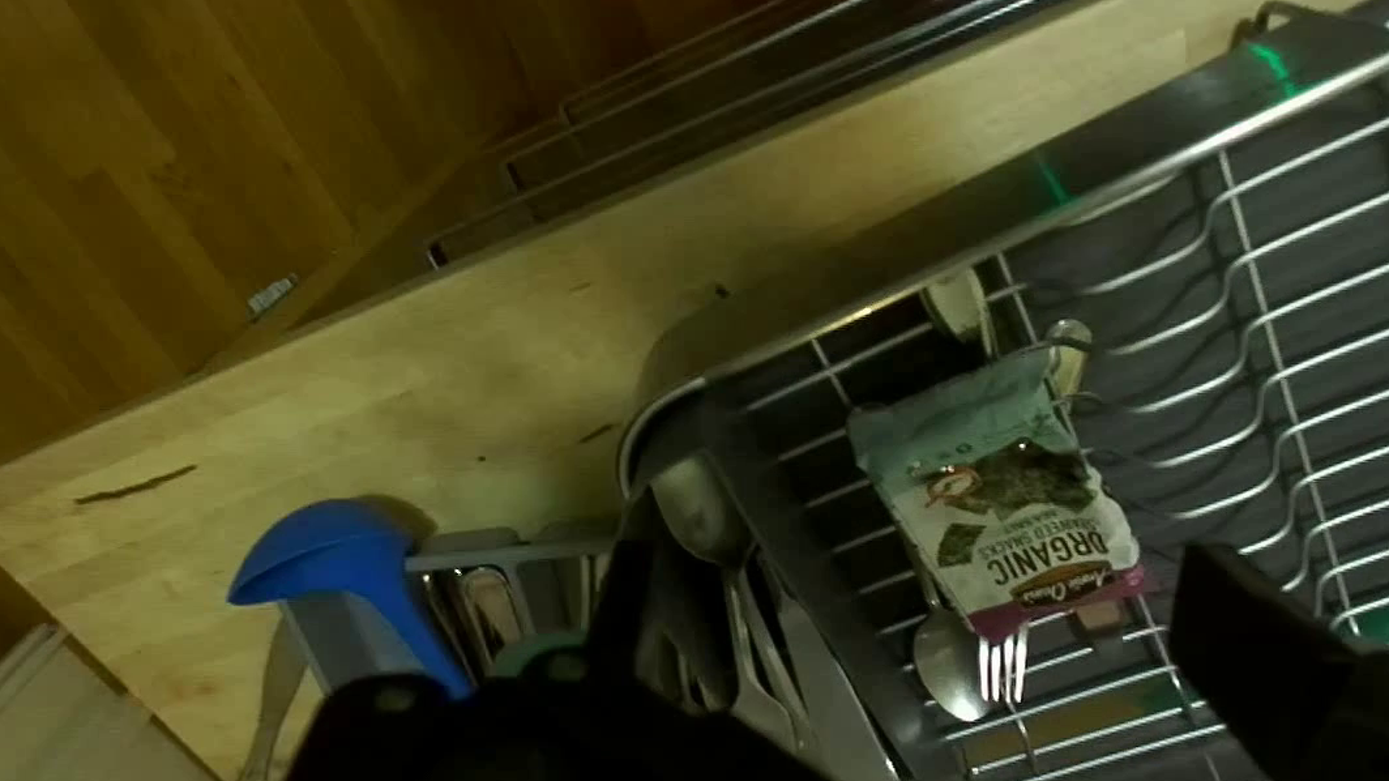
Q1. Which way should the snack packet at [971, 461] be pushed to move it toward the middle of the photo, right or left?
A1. Left

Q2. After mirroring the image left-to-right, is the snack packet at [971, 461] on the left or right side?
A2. Left

